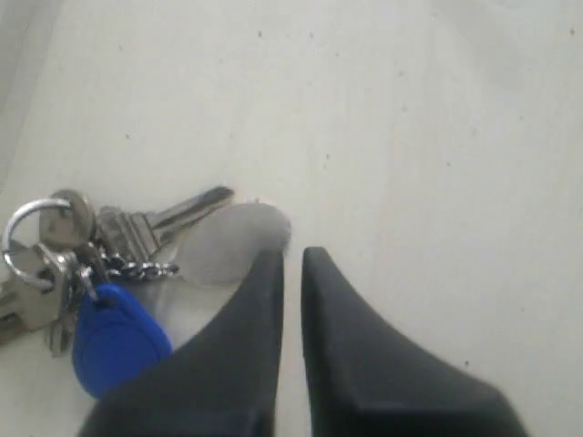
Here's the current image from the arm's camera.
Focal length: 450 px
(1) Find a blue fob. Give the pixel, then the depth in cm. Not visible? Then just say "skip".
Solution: (117,336), 13.8 cm
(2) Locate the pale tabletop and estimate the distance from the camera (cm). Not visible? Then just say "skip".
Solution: (437,137), 14.7 cm
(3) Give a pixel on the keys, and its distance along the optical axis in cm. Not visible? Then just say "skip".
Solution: (92,259), 14.4 cm
